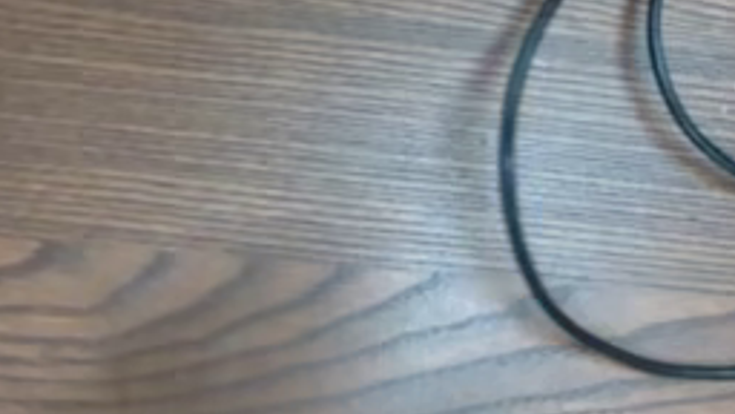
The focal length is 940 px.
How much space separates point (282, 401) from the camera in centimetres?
32.5

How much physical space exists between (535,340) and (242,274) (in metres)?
0.104

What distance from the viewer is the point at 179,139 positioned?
33.4 cm

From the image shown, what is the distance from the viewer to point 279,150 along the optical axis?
1.096 ft

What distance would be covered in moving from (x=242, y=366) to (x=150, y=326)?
0.111 ft

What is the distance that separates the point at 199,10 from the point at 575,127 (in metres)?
0.143

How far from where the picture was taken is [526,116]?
0.337 meters

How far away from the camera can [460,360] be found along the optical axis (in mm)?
327

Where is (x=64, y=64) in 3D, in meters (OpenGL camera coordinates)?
(-0.106, 0.050, -0.336)

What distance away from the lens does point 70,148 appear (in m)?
0.333

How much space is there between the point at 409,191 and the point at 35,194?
0.420 feet

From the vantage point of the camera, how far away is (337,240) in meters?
0.331

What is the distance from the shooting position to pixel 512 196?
0.333 meters

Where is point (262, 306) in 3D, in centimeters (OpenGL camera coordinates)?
(-3.5, -3.3, -32.8)

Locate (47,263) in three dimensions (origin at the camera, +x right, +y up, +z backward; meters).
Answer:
(-0.107, -0.018, -0.329)

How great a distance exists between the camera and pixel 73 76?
1.101ft

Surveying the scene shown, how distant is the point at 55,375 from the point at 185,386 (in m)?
0.042

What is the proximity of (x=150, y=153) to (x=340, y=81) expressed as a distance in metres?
0.071
